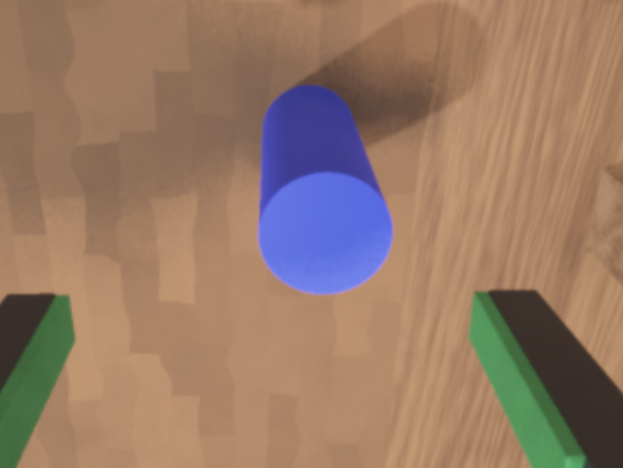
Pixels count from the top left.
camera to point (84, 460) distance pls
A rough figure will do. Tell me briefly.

Close to 12 in.

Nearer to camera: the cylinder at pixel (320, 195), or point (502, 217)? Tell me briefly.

That's the cylinder at pixel (320, 195).

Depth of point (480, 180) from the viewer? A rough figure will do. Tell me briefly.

Roughly 10 in from the viewpoint.

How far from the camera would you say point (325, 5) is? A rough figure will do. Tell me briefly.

About 9 in.

